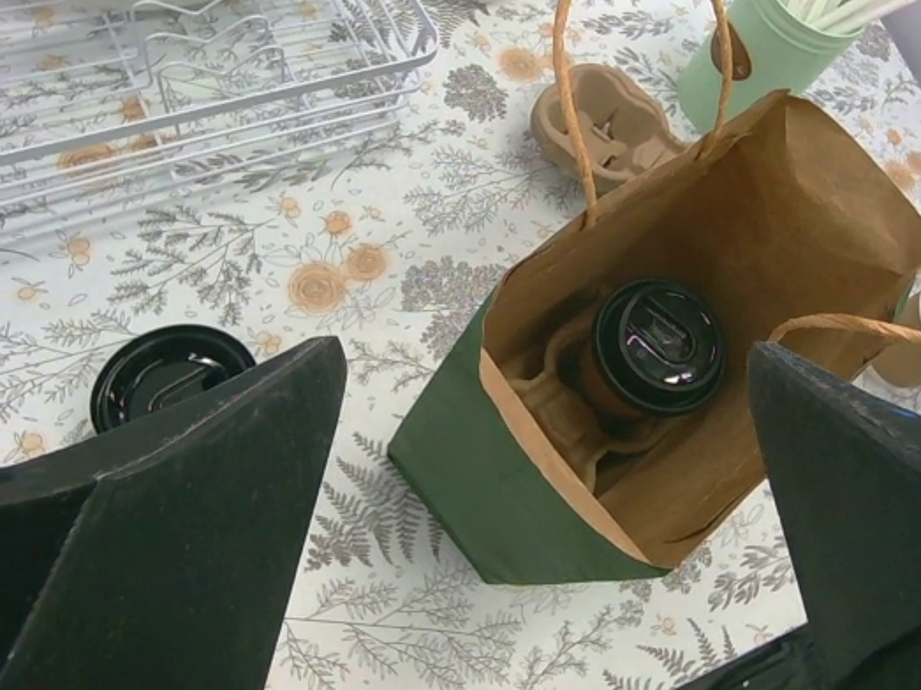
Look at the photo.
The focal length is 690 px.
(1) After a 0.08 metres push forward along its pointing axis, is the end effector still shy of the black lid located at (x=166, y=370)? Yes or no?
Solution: yes
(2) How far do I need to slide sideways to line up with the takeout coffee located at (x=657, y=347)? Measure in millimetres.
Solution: 65 millimetres right
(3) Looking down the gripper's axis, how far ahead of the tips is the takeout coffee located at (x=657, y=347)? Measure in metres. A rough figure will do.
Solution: 0.15 metres
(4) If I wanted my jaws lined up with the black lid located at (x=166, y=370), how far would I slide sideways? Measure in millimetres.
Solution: 234 millimetres left
